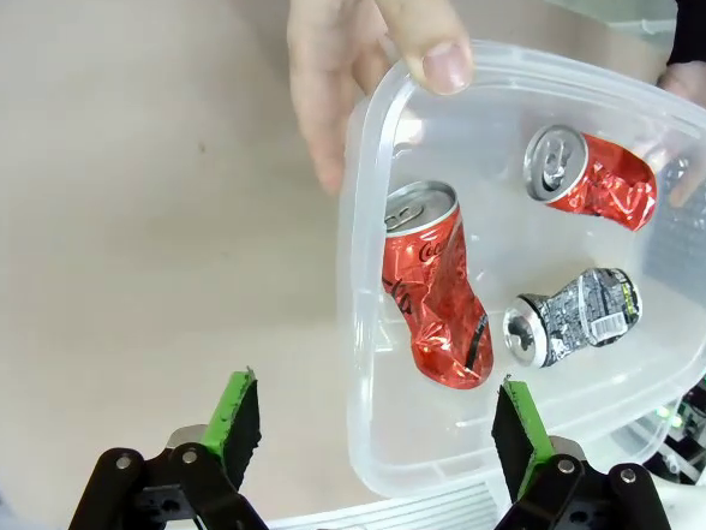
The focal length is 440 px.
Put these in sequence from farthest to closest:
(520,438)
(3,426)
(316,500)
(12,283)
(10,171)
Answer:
1. (316,500)
2. (3,426)
3. (12,283)
4. (10,171)
5. (520,438)

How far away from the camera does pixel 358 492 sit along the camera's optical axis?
0.492m

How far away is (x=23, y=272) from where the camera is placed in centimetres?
31.2

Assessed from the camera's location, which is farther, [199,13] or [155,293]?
[155,293]

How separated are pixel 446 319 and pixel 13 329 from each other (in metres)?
0.385

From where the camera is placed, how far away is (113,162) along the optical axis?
1.029 ft

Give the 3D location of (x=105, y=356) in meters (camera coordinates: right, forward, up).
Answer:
(-0.233, 0.357, -0.084)

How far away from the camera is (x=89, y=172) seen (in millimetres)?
309

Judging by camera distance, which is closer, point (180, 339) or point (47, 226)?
point (47, 226)

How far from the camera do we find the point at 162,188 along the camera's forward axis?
1.088 ft

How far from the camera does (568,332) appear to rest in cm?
27.0

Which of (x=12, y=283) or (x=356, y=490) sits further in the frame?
(x=356, y=490)

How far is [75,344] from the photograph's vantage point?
1.132ft

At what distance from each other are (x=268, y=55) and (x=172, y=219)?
0.156m

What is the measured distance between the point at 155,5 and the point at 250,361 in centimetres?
32.9

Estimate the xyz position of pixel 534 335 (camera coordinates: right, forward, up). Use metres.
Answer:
(0.123, 0.276, -0.047)

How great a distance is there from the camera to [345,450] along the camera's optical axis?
463mm

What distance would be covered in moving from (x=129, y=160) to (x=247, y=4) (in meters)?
0.160

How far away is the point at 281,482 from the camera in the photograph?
45.4cm

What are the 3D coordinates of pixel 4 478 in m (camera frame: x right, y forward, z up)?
(-0.422, 0.355, -0.252)

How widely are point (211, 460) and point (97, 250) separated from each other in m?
0.301

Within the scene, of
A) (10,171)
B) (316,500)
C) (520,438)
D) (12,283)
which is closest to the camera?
(520,438)

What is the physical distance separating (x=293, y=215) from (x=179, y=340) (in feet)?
0.507
